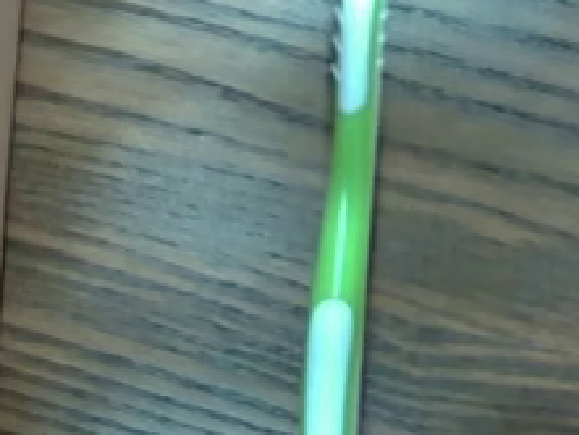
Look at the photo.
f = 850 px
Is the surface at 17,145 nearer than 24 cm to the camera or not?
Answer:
Yep
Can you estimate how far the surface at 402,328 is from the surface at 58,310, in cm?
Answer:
6.3
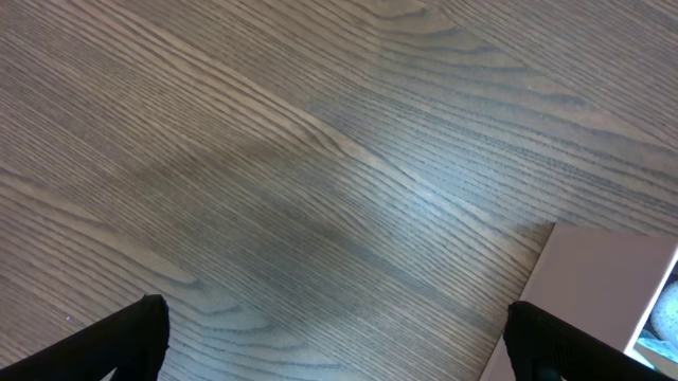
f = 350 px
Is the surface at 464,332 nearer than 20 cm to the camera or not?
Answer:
Nope
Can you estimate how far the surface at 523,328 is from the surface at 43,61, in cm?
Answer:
37.9
